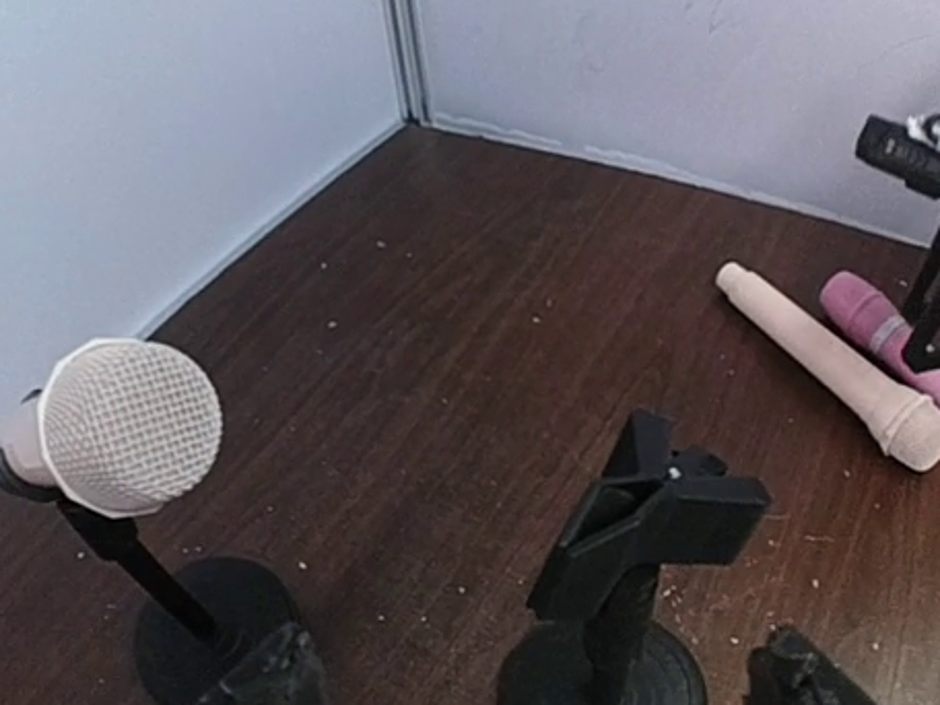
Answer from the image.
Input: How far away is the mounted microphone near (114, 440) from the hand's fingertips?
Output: ~11.3 cm.
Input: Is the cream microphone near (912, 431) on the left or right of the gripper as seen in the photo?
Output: Right.
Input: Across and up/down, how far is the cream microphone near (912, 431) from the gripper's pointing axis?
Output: 24.9 cm to the right, 15.5 cm down.
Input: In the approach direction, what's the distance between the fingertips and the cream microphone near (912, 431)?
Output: ~27.6 cm.
